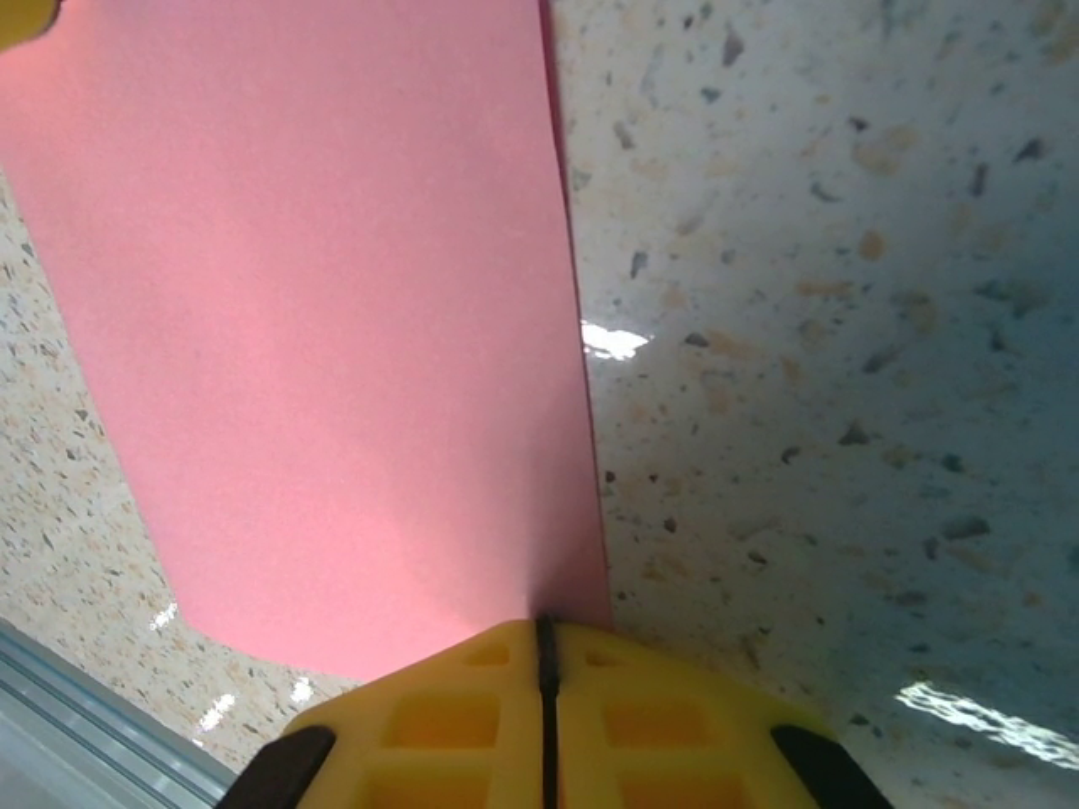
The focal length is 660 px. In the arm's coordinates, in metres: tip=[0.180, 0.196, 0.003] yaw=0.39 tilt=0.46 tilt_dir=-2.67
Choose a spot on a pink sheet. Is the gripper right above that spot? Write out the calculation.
Pink sheet: at (294, 209)
Where the gripper would land: (553, 653)
Offset right in the image ≈ -0.034 m
Offset up in the image ≈ 0.059 m
Image right, in the arm's axes = (cos(yaw), sin(yaw)) = (cos(0.39), sin(0.39)) = (0.925, 0.380)
Image up, in the arm's axes = (-sin(yaw), cos(yaw)) = (-0.380, 0.925)
Move = offset right · image right + offset up · image up = -0.034 · (0.925, 0.380) + 0.059 · (-0.380, 0.925) = (-0.054, 0.042) m
New position = tip + move = (0.180, 0.196) + (-0.054, 0.042) = (0.126, 0.238) m
Distance to move = √((-0.054)² + 0.042²) = 0.068 m
Lined up (within 0.02 m)? 0.068 ≥ 0.02, so no
